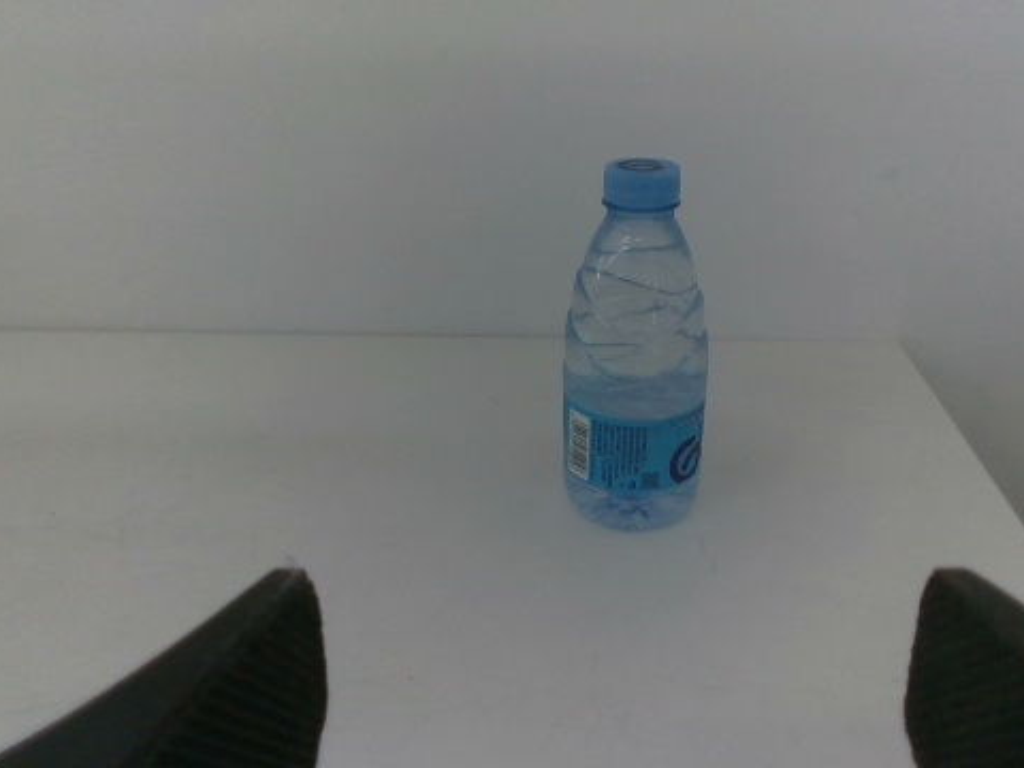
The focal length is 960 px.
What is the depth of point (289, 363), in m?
0.601
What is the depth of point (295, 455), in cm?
49.8
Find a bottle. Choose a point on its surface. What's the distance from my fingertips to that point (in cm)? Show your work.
Where the fingertips would meet: at (621, 639), depth ≈ 11.9 cm
Bottle: at (636, 355), depth ≈ 41.0 cm
Ahead = object depth − fingertip depth = 41.0 − 11.9 = 29.1 cm
Right of the fingertips ≈ 2.3 cm
Down from the fingertips ≈ -4.3 cm
Total distance = √(ahead² + right² + down²) = √(29.1² + 2.3² + (-4.3)²) = 29.5 cm
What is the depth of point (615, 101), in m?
0.583
